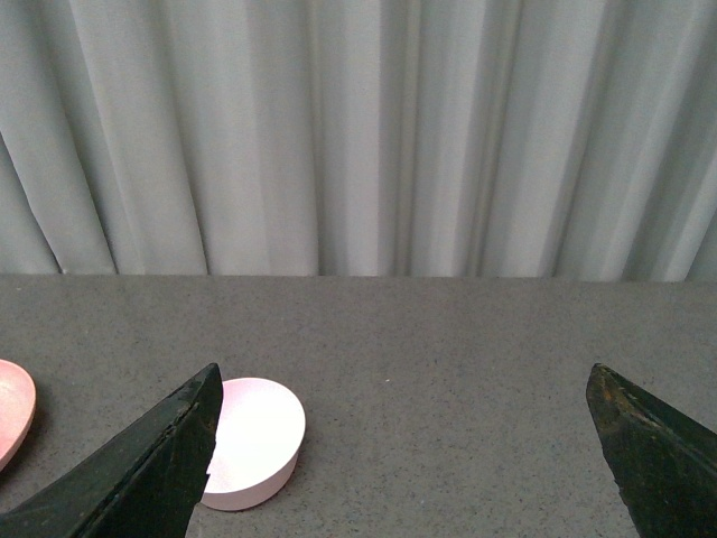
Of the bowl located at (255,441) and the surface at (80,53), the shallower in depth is the bowl located at (255,441).
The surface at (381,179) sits 63 cm from the camera.
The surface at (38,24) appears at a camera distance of 54 cm.
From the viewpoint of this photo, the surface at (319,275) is 75 cm away.
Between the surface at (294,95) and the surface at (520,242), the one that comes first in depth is the surface at (294,95).
